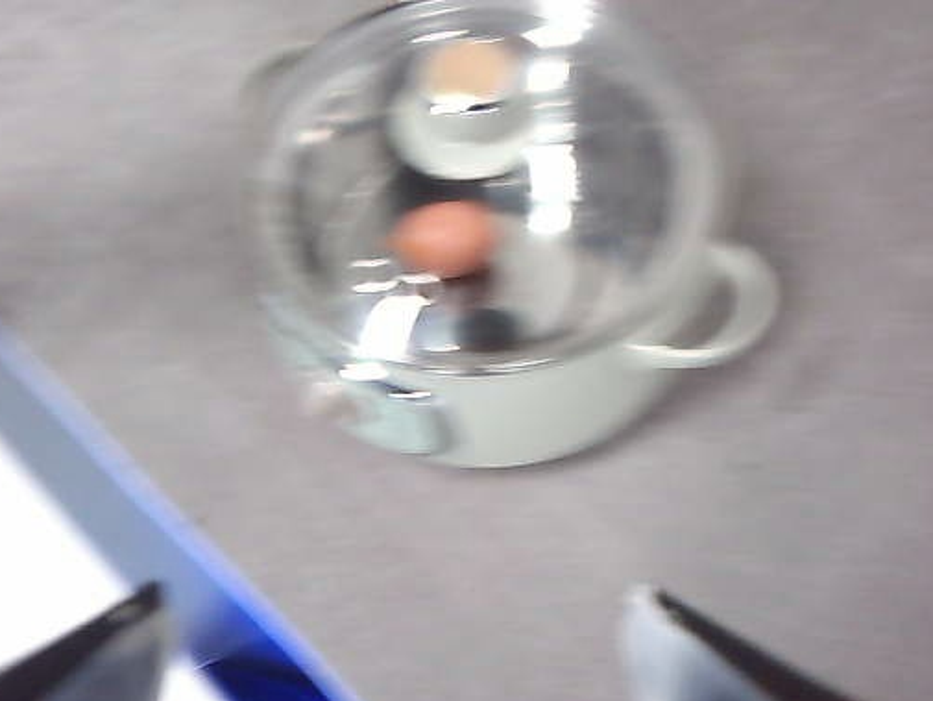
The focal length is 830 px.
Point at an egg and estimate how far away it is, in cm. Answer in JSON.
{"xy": [446, 239], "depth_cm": 43.8}
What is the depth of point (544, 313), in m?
0.521
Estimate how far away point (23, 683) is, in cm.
9.3
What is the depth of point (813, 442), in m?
0.484
